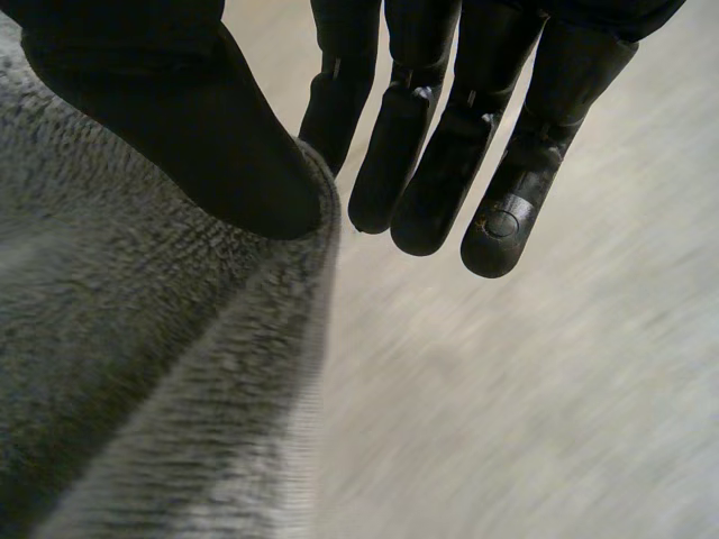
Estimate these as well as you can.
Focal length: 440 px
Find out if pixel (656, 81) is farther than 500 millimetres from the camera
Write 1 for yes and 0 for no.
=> 1
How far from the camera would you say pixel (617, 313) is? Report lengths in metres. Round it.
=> 0.59 metres
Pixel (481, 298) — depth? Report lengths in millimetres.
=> 593 millimetres
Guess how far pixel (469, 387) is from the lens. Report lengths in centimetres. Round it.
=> 56 centimetres
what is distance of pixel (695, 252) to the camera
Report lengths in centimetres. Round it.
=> 62 centimetres
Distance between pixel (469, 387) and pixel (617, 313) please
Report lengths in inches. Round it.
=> 9 inches
